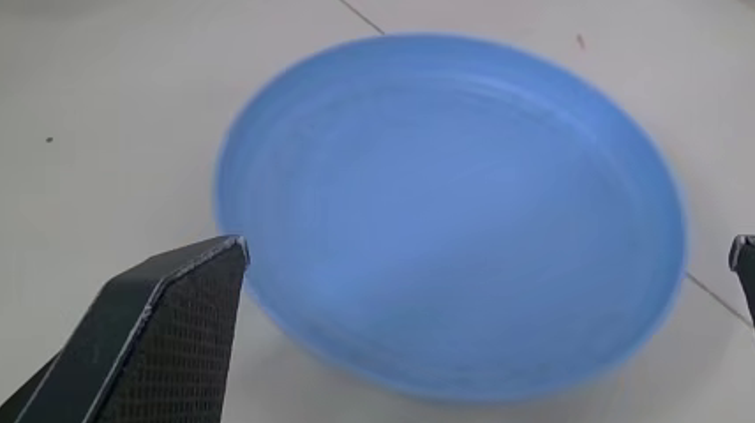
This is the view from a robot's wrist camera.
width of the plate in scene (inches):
7.5
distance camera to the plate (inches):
11.8
